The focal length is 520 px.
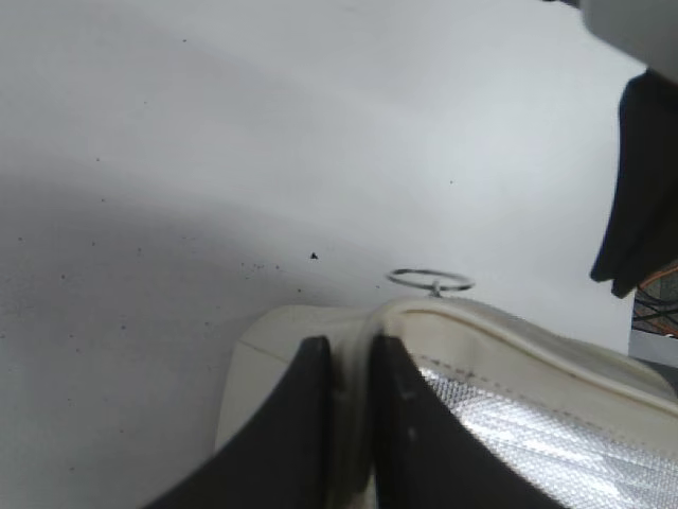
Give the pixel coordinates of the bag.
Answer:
(509, 339)

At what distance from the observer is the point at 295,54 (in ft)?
0.931

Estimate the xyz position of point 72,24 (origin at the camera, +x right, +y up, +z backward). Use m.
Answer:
(-0.130, 0.104, -0.257)

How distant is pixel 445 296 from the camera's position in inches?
11.24

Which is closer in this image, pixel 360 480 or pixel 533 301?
pixel 360 480

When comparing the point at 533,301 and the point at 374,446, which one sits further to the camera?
the point at 533,301

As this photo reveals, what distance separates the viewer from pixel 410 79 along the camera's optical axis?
0.299 m

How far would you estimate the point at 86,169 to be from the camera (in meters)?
0.248

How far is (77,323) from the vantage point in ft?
0.777

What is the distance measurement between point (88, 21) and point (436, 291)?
0.735ft

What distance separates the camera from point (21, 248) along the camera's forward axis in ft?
0.774

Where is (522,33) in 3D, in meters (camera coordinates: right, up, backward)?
(0.113, 0.125, -0.324)

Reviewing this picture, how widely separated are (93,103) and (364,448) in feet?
0.730

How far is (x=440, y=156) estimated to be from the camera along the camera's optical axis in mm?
296

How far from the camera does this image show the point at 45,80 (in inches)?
9.83

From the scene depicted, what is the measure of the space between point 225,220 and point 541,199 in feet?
0.603

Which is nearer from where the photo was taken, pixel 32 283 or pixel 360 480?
pixel 360 480

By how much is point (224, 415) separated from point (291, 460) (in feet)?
0.593
